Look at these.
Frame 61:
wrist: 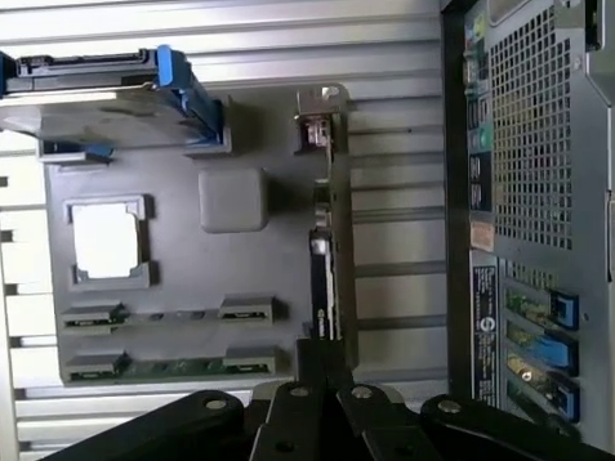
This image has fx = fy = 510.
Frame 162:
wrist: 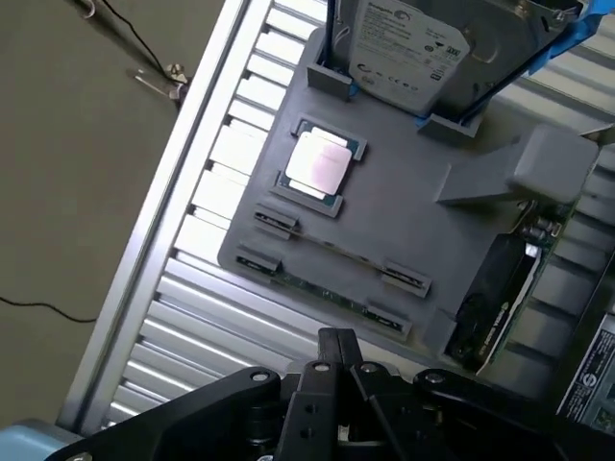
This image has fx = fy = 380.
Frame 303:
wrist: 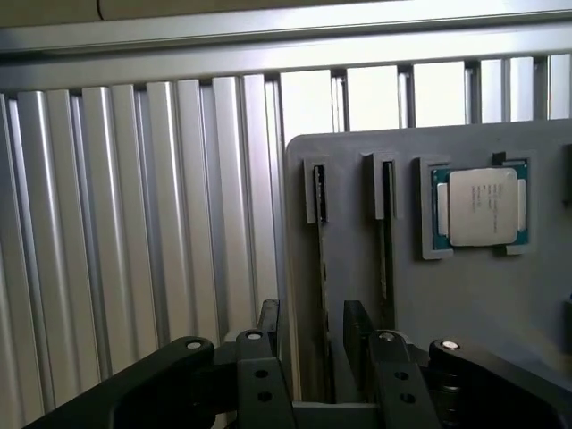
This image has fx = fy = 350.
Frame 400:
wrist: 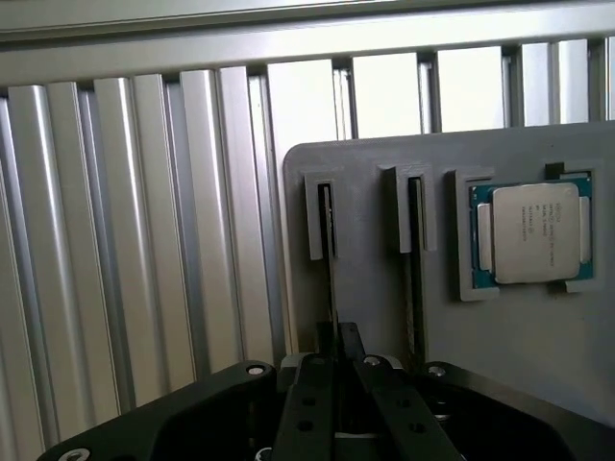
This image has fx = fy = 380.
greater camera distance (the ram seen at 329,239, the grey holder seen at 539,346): grey holder
